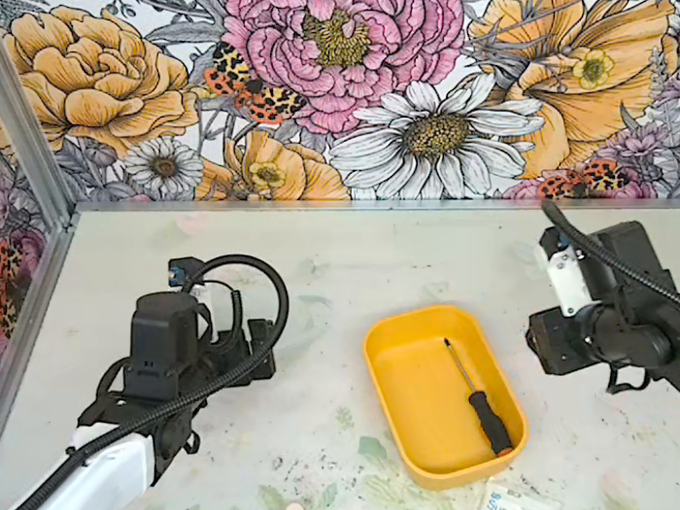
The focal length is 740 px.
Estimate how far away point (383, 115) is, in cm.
114.0
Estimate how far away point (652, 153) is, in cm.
121.3
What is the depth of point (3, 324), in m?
1.110
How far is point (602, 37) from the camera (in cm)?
103.9
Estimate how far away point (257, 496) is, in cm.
91.7
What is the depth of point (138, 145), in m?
1.188
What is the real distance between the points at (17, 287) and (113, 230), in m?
0.168
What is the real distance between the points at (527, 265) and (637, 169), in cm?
26.5
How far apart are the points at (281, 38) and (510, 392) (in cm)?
58.3
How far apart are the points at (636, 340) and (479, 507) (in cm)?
39.3
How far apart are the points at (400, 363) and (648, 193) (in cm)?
56.1
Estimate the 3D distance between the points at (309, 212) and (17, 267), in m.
0.464
